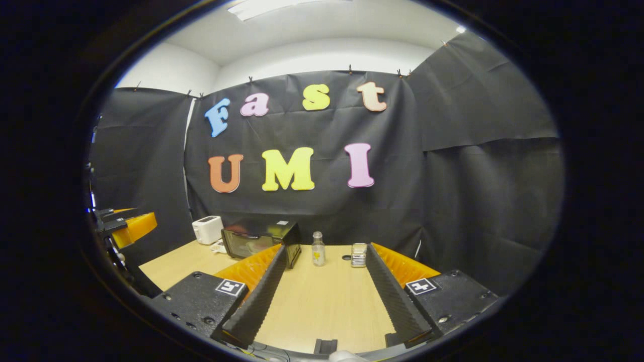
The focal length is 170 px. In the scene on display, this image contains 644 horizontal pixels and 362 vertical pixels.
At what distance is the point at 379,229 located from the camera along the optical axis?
0.927 m

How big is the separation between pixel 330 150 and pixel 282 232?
61.0cm

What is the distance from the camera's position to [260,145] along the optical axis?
1018 millimetres

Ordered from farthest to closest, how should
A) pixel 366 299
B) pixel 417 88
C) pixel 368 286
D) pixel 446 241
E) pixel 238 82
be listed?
1. pixel 238 82
2. pixel 417 88
3. pixel 446 241
4. pixel 368 286
5. pixel 366 299

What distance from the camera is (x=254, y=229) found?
0.679 metres

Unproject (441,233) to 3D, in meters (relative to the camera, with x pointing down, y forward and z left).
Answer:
(0.307, 0.674, -0.666)

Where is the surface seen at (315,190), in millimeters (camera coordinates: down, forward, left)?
(39, 963, 42)

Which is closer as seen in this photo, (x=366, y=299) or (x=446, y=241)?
(x=366, y=299)

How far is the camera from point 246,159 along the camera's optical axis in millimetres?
976

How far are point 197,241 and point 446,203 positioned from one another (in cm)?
156.2

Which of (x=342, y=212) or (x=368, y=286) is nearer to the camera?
(x=368, y=286)

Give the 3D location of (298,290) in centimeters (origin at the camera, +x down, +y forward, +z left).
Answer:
(45.0, 47.4, 8.9)

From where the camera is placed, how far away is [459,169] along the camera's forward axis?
560 mm

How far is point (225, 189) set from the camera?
96.1 cm

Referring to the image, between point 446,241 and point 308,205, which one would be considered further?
point 308,205

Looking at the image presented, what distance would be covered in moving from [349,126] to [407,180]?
1.736 feet

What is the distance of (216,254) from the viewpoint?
0.677m

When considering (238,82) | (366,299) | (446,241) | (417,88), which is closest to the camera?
(366,299)

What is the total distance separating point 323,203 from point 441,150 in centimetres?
79.0

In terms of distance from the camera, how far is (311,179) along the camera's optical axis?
97.0cm

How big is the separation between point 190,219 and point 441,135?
5.628ft

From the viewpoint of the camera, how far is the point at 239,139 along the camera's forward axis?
97.8cm

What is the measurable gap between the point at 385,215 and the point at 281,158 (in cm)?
77.2
